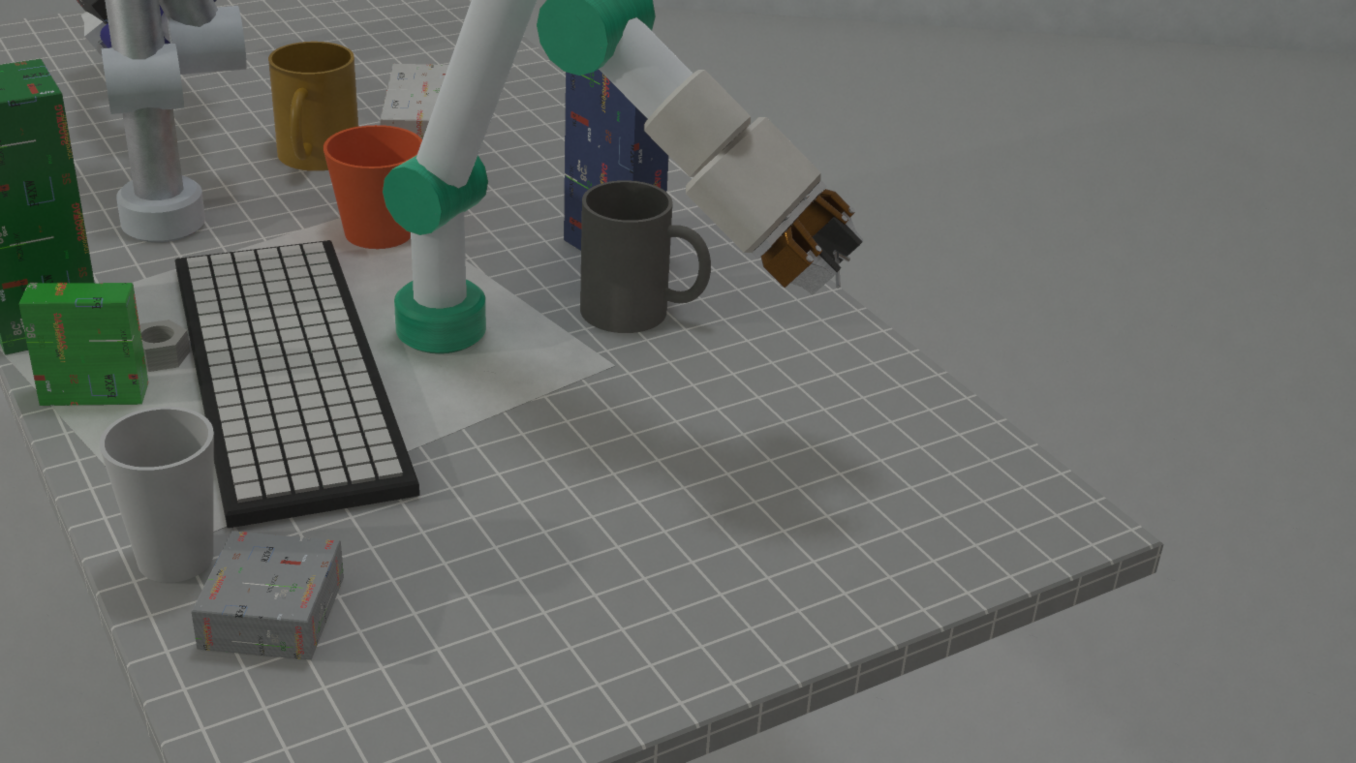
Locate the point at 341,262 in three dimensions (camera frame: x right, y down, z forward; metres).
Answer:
(-0.287, -0.101, 1.397)

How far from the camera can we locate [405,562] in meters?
1.07

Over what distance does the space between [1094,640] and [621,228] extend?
1087 mm

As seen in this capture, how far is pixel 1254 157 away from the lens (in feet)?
10.89

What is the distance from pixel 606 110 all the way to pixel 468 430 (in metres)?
0.31

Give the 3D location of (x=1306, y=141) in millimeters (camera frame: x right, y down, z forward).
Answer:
(1303, -497, 3395)

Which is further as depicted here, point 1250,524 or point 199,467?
point 1250,524

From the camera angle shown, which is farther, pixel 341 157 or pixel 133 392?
pixel 341 157

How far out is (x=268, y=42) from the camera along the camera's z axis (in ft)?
5.88

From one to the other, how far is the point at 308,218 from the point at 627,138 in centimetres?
32.1

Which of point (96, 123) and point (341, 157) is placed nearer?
point (341, 157)

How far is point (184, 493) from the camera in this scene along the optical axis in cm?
100.6

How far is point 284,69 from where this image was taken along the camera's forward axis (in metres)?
1.54

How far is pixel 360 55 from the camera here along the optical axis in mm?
1773

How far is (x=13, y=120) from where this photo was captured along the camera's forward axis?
45.88 inches

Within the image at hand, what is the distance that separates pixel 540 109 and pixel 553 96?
1.45 inches

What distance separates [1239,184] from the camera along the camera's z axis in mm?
3210

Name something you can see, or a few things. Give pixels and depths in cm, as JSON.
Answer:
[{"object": "mug", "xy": [631, 257], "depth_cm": 128.7}]
